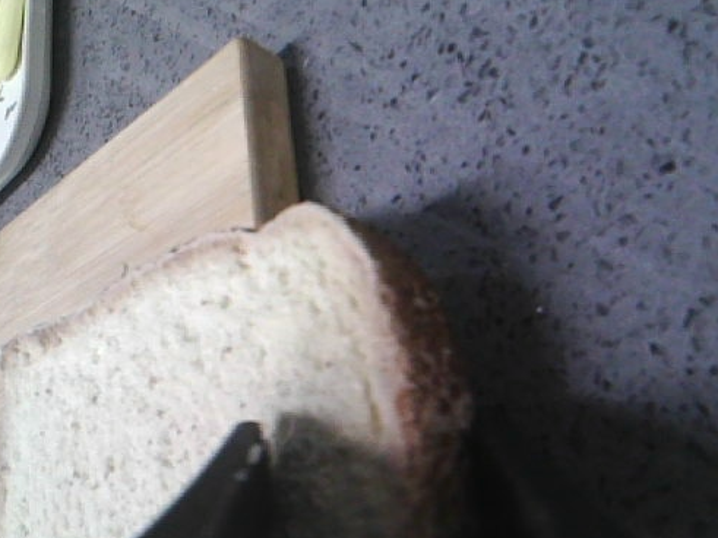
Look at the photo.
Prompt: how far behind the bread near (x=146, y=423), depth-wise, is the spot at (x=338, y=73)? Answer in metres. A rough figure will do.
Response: 0.04 m

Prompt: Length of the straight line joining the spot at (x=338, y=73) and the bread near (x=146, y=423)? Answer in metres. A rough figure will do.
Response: 0.10 m

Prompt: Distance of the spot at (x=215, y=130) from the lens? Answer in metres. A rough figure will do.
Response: 0.19 m

